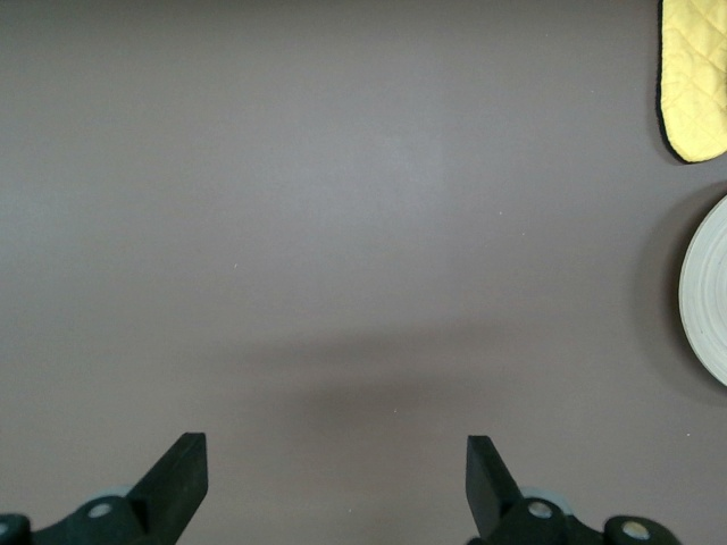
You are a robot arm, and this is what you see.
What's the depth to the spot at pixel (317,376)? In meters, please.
approx. 0.568 meters
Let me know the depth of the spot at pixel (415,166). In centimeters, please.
approx. 54.6 centimeters
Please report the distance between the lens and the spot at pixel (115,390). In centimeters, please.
approx. 57.1 centimeters
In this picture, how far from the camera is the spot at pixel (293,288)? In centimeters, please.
approx. 55.9 centimeters
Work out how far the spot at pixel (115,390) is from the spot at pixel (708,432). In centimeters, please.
approx. 77.9 centimeters
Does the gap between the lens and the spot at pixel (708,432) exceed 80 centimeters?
nope
